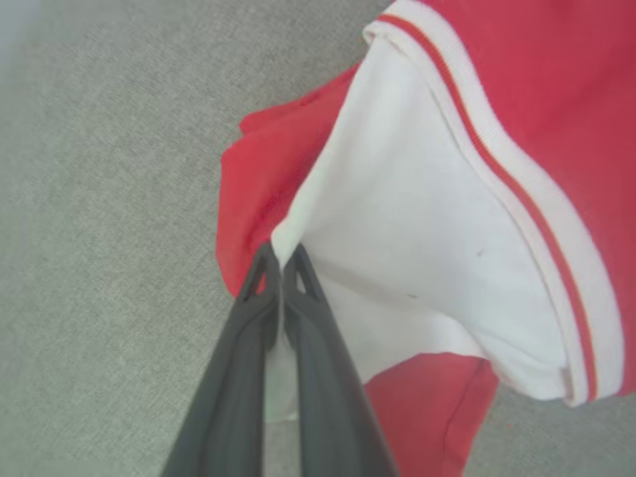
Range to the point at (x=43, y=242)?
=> 0.185 m
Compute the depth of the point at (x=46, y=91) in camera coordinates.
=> 0.185 m
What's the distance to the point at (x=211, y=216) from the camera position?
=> 0.168 m
